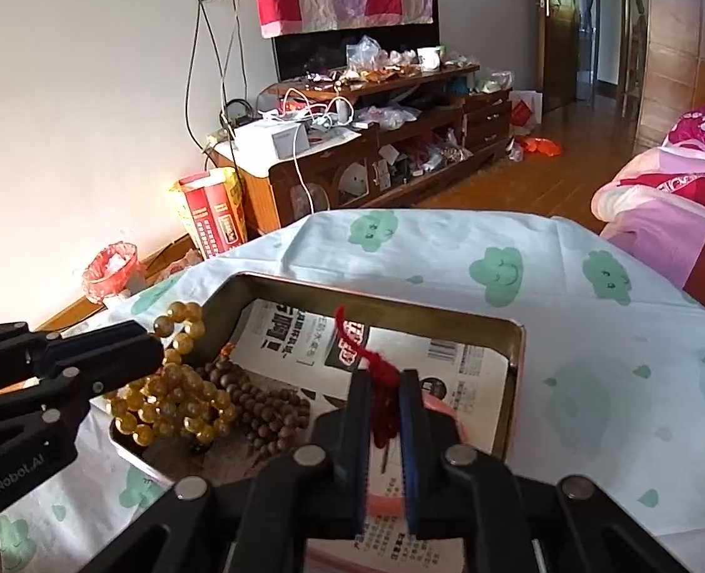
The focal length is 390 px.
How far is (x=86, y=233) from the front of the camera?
1173 mm

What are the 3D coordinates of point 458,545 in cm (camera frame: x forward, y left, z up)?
(14.6, -4.7, -12.2)

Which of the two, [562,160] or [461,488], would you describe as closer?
[461,488]

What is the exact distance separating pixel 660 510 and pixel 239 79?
157.5 cm

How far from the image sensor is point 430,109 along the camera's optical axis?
147.5cm

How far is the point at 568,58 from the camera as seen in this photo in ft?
8.533

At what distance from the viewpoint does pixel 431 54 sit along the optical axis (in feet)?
4.231

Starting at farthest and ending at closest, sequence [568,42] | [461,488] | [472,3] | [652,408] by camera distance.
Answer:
1. [568,42]
2. [472,3]
3. [652,408]
4. [461,488]

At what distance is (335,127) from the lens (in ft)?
3.948

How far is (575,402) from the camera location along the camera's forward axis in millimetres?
195

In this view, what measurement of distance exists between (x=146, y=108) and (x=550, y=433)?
1446 millimetres

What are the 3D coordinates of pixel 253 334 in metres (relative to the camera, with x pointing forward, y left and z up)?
(0.270, 0.072, -0.034)

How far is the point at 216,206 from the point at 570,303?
3.930 feet

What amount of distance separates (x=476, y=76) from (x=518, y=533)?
1.905 meters

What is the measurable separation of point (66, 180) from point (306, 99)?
92.2 centimetres

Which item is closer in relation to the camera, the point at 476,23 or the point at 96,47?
the point at 96,47

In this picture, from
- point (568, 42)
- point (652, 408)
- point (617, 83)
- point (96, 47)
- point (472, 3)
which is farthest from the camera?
point (617, 83)

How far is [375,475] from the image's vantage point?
18.3 cm

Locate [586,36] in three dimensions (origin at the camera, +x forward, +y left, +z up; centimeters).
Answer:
(270.6, -230.5, 253.4)

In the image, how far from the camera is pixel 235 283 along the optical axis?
26.1cm

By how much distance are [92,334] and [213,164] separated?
1.376 meters

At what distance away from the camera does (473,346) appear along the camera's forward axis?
0.747 ft

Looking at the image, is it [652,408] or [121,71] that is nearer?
[652,408]
